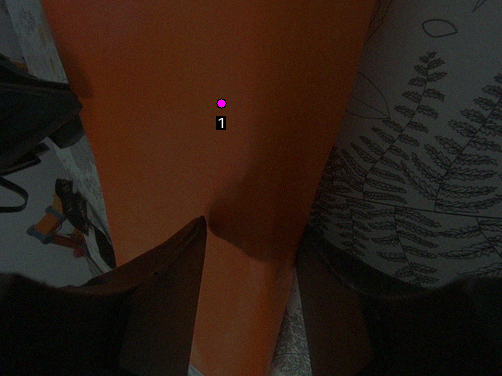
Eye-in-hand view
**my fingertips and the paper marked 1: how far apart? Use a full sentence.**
From the end effector fingertips to the paper marked 1 it is 5.9 cm.

